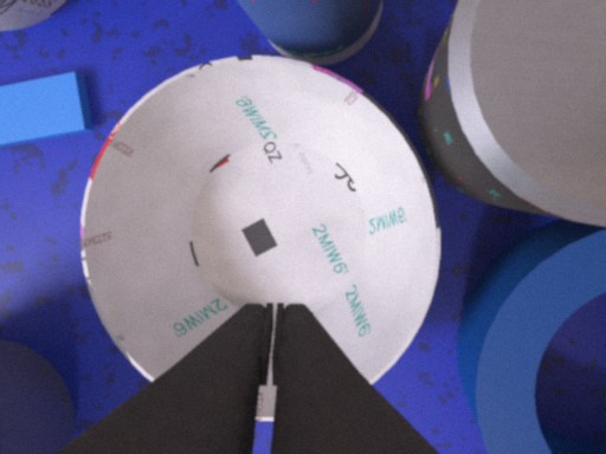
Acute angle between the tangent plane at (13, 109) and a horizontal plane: 0 degrees
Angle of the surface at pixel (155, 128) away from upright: 24 degrees
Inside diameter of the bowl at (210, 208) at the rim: 122 mm
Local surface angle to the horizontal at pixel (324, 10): 90 degrees
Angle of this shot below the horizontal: 81 degrees
